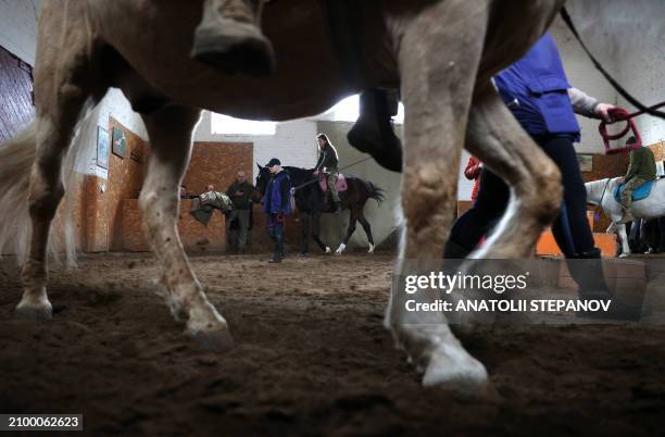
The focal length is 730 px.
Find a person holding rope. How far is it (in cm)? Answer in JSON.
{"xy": [555, 138], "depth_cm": 404.5}
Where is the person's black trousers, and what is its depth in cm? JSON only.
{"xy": [500, 197], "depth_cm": 408.9}
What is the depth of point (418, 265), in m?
3.100
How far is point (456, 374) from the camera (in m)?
2.988
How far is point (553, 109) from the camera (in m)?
4.022
